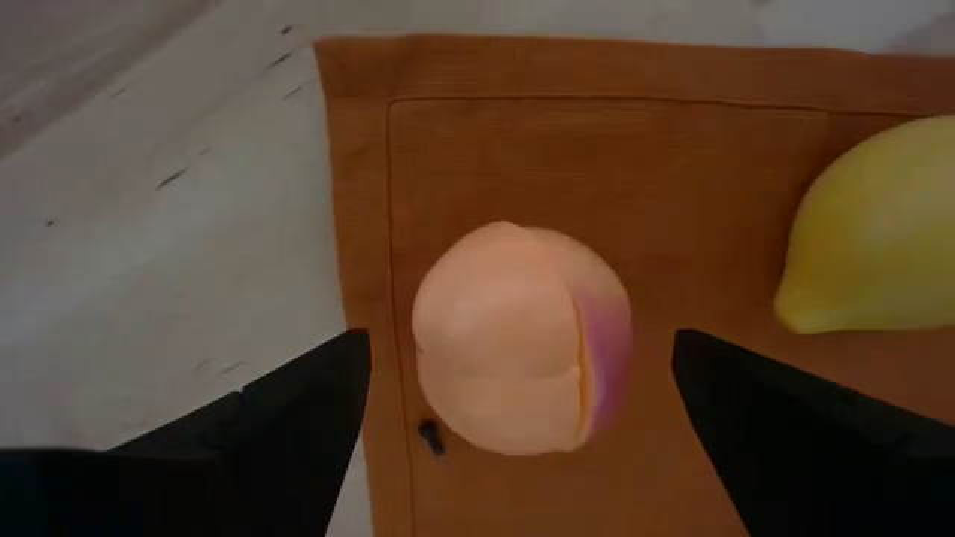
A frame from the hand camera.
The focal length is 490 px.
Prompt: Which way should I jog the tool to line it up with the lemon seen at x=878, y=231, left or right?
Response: right

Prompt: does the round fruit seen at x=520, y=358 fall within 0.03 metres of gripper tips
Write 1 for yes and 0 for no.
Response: 1

